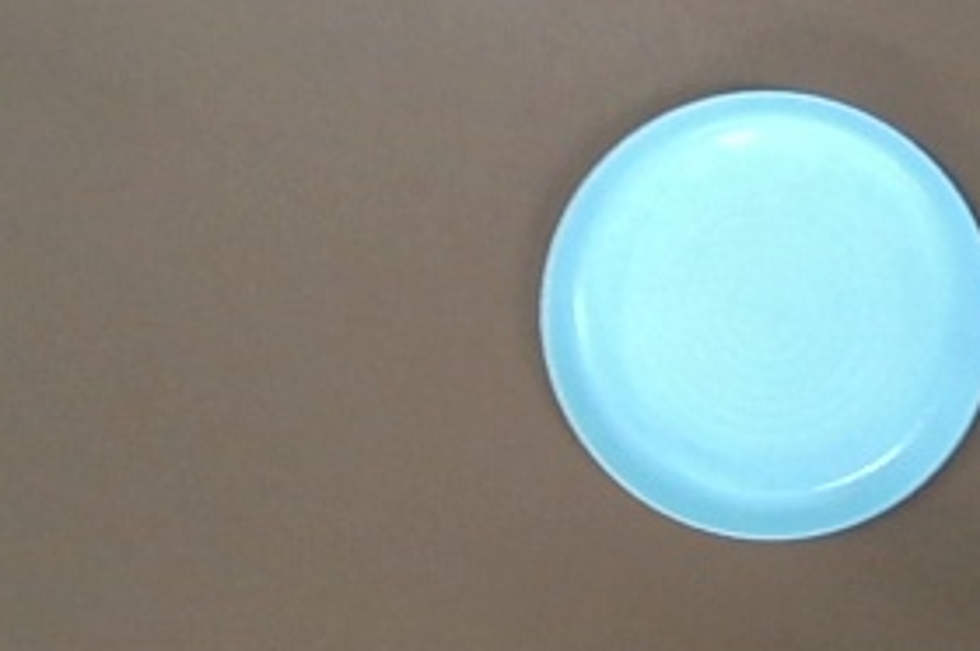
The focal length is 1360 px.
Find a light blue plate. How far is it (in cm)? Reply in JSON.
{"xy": [768, 320], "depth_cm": 56.6}
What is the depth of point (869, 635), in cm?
58.3
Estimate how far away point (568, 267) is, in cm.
56.8
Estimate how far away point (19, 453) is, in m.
0.623
